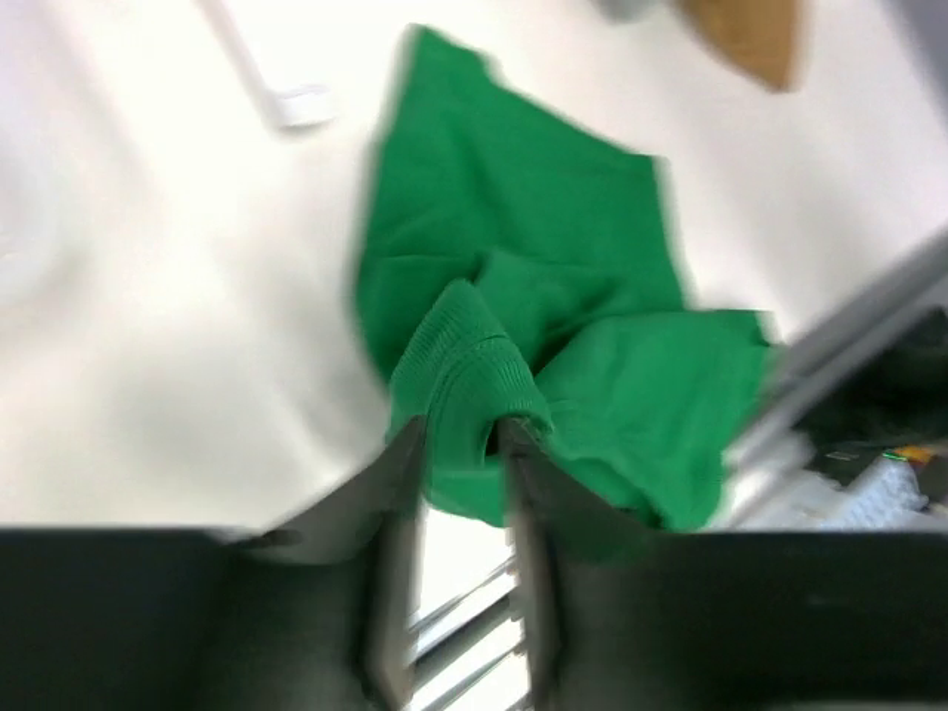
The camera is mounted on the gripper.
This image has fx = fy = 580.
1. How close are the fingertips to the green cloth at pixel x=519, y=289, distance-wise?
19.7 centimeters.
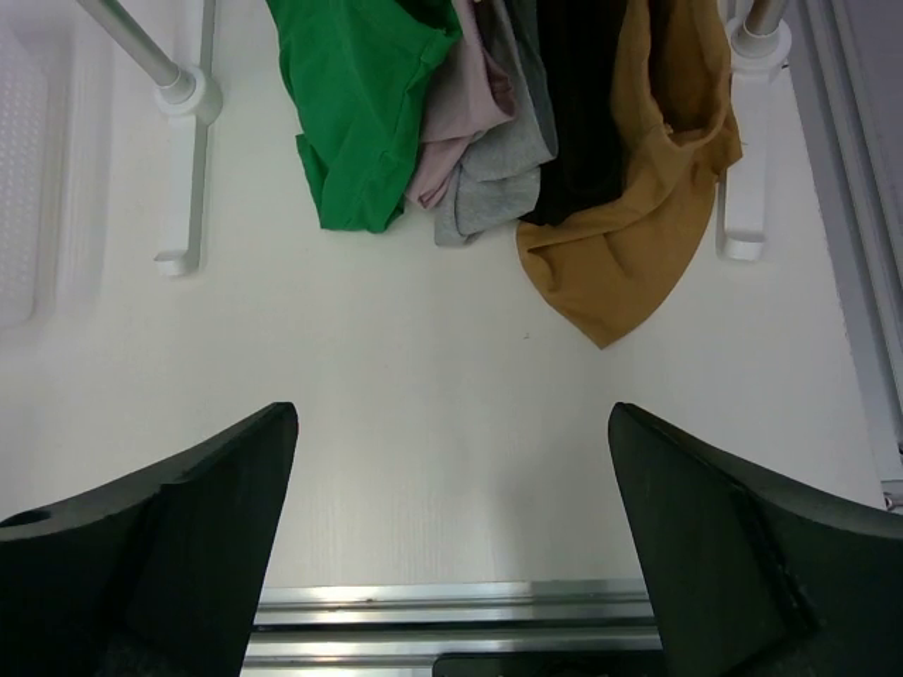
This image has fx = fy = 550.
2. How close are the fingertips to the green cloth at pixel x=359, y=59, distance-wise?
27.1 centimeters.
